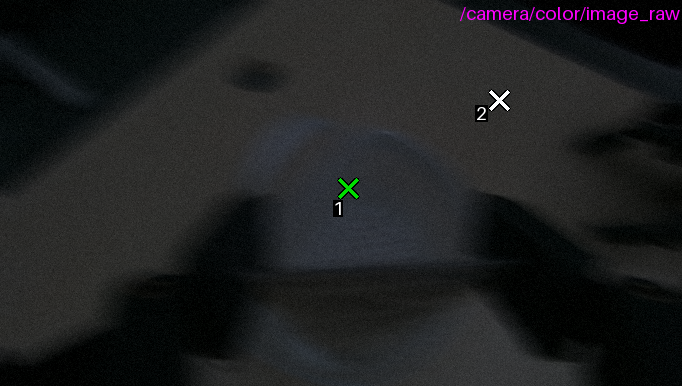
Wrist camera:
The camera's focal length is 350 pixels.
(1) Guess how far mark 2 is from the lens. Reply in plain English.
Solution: The z-distance from the camera to mark 2 is 39.1 cm.
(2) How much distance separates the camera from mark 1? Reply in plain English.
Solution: From the viewpoint of this photo, mark 1 is 29.6 cm away.
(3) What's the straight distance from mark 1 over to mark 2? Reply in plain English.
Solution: The direct distance between mark 1 and mark 2 works out to 22.2 cm.
